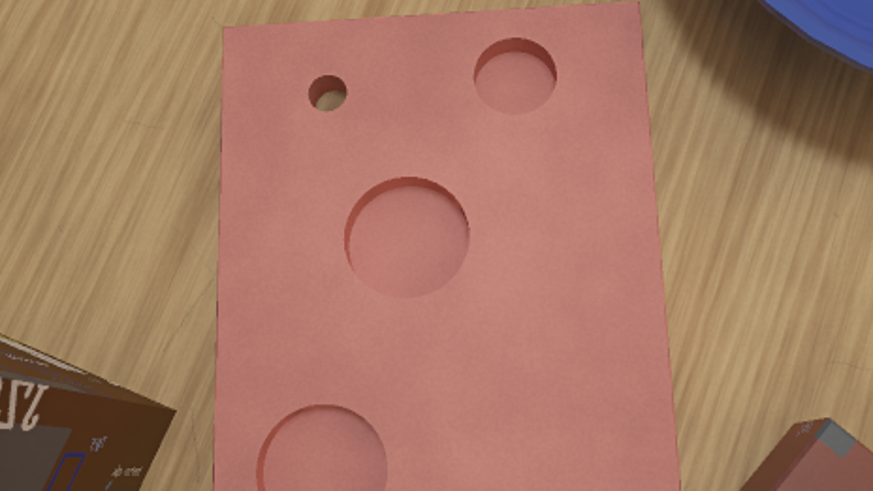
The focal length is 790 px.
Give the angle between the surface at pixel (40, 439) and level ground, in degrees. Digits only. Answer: 90
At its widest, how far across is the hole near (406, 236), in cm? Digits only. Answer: 3.0
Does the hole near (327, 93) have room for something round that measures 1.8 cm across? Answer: No.
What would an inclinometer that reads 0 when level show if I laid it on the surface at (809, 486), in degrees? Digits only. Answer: 0
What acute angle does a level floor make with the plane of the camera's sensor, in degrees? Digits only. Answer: 17
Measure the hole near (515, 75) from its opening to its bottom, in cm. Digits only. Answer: 0.7
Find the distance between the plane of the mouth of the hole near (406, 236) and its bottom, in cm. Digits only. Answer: 0.6
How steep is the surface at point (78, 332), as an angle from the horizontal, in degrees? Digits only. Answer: 0
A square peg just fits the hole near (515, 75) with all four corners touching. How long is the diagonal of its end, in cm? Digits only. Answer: 2.0
